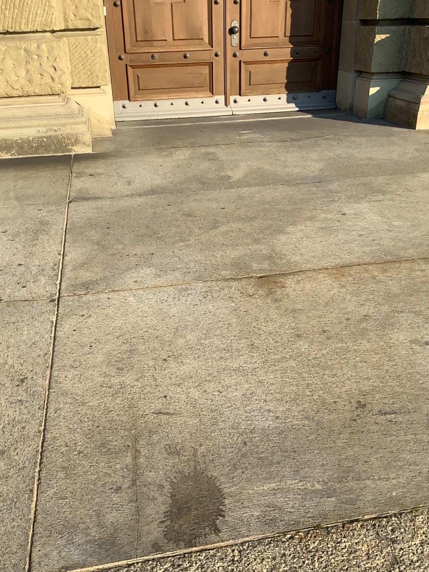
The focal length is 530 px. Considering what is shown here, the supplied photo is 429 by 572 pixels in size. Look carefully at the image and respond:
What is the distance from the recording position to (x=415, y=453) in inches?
60.0

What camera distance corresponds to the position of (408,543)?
1.26 metres

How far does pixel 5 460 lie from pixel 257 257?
1614 mm

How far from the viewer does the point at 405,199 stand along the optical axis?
3.52 metres

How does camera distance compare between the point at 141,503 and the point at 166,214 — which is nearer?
the point at 141,503

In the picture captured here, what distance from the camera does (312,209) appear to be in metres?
3.37

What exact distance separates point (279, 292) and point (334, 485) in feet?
3.67

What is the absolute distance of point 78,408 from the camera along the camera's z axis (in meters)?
1.72

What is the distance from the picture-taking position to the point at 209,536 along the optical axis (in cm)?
128

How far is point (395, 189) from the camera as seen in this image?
3739mm

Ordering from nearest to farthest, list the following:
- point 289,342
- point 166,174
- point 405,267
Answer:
point 289,342, point 405,267, point 166,174

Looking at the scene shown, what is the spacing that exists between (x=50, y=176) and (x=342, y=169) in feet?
7.55

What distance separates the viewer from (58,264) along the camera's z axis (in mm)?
2701

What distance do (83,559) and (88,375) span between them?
734 millimetres

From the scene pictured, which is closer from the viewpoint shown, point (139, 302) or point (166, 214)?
point (139, 302)

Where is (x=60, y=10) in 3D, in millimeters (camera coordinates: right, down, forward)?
(-1288, -2309, 4464)

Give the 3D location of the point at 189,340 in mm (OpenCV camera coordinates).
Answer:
(-98, 209, 2064)

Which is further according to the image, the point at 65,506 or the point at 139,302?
the point at 139,302

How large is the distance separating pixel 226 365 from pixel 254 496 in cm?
59

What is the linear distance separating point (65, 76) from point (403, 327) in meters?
3.83

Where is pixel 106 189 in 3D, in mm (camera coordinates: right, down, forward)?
(-766, -684, 3763)

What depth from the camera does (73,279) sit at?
2542 millimetres

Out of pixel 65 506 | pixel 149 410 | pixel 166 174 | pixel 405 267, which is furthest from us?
pixel 166 174
